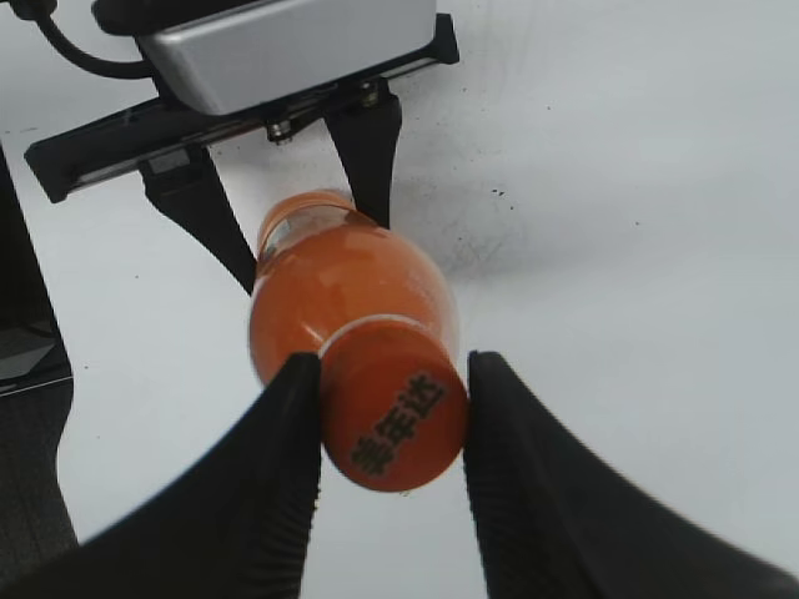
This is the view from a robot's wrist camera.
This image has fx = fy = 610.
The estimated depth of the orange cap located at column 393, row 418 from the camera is 0.11 m.
